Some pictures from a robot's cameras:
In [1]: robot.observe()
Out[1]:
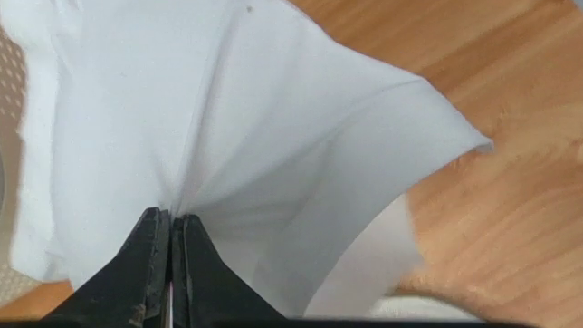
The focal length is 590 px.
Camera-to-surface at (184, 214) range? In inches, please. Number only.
5.7
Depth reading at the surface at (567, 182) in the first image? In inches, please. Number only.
15.6
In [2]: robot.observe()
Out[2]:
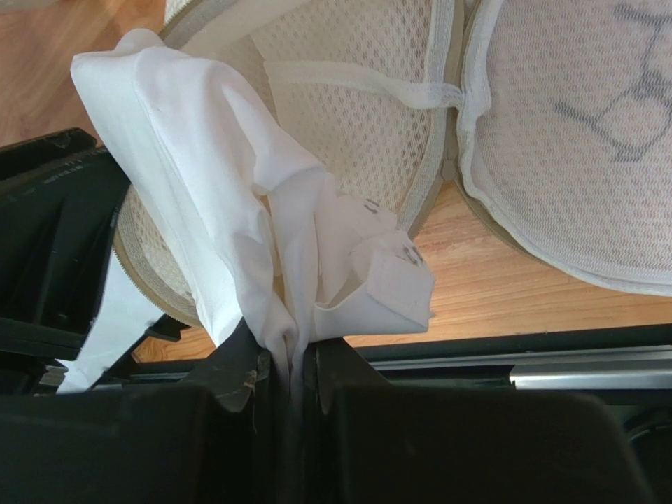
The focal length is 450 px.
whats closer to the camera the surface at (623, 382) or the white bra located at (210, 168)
white bra located at (210, 168)
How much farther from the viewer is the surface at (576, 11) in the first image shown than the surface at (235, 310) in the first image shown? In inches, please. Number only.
12.8
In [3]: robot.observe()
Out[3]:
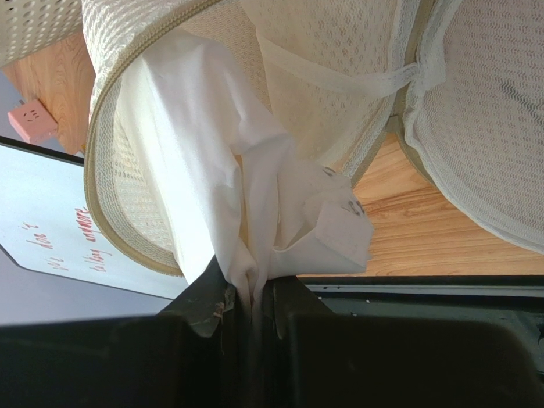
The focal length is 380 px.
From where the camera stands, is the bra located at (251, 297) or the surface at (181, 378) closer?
surface at (181, 378)
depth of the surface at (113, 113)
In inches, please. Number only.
5.1
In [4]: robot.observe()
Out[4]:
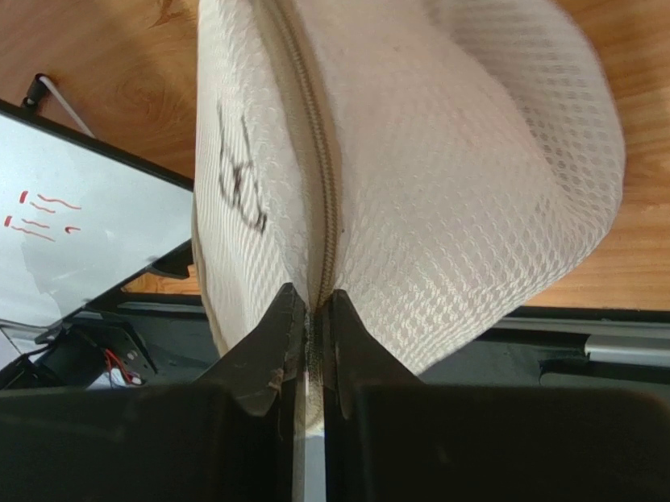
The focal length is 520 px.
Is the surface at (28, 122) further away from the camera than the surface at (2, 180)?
nope
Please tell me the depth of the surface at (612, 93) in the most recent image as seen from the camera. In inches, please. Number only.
7.8
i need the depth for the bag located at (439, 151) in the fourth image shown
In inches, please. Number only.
6.1
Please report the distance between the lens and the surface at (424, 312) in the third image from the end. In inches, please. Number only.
4.2
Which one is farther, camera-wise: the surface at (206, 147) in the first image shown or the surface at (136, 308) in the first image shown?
surface at (206, 147) in the first image shown
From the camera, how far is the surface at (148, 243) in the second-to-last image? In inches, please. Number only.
6.6
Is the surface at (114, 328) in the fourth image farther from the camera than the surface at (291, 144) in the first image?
yep
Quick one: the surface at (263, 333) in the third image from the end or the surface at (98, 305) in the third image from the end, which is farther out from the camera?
surface at (98, 305) in the third image from the end
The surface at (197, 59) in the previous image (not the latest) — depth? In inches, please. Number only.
4.0
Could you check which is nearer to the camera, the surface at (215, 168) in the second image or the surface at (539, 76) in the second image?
surface at (215, 168) in the second image
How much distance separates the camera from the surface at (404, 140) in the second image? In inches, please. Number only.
7.6
